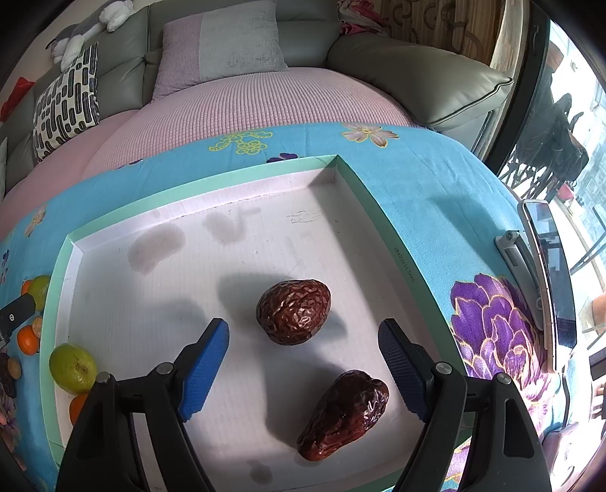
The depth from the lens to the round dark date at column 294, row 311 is 0.111 m.
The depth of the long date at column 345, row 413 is 0.083 m.
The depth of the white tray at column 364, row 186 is 0.163 m.
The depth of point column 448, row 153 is 0.259 m.
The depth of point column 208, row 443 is 0.094 m.
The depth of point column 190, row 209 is 0.184 m.
